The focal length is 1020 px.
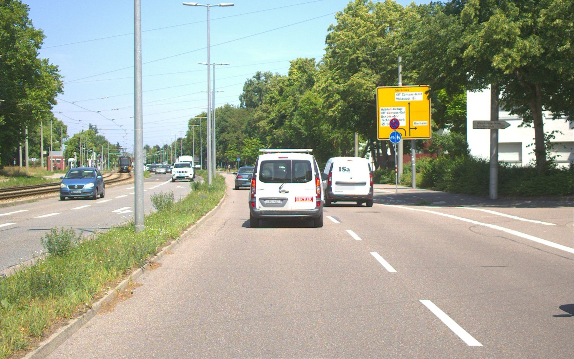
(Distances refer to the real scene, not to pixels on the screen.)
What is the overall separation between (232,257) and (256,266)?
1.41 m

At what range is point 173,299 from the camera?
1144 centimetres

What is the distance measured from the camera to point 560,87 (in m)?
41.2

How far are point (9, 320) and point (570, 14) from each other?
30.9 metres

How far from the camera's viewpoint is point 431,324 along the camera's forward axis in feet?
32.1

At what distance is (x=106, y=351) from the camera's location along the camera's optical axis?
27.0 ft

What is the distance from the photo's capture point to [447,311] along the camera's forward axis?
35.1ft

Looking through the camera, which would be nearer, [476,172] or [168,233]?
[168,233]

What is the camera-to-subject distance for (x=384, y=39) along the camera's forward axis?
69619mm

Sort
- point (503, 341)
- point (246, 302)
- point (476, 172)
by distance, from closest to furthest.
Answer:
point (503, 341) → point (246, 302) → point (476, 172)

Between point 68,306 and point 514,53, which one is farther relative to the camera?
point 514,53

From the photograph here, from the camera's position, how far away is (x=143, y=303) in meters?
11.1

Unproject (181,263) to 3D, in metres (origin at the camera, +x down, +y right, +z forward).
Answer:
(1.29, -1.53, 15.19)

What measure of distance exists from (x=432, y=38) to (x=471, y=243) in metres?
19.4

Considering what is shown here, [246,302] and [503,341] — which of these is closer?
[503,341]

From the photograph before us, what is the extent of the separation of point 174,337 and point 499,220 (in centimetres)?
1937

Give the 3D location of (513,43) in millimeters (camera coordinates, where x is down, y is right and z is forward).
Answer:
(-4643, 8058, 36183)

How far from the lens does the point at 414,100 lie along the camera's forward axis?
57310 mm

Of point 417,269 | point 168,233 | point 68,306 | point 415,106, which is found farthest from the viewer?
point 415,106

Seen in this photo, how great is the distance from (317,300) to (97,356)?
3.84 m

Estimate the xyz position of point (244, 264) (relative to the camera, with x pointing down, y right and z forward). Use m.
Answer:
(1.30, -0.60, 15.24)

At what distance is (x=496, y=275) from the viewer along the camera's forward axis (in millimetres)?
14033

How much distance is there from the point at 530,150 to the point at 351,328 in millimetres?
57270
